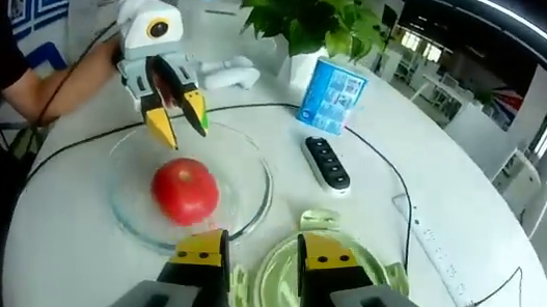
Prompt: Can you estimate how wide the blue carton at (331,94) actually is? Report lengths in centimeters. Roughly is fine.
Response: My estimate is 10 centimeters.

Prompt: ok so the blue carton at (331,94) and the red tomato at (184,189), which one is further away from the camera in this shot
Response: The farther one is the blue carton.

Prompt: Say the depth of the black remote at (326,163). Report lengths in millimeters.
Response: About 337 millimeters.

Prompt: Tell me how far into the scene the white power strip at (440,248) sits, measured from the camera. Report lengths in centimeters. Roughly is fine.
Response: About 24 centimeters.

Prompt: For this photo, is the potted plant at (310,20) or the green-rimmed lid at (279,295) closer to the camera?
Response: The green-rimmed lid, it seems.

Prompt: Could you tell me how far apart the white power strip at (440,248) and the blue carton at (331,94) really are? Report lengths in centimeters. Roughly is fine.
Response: About 35 centimeters.

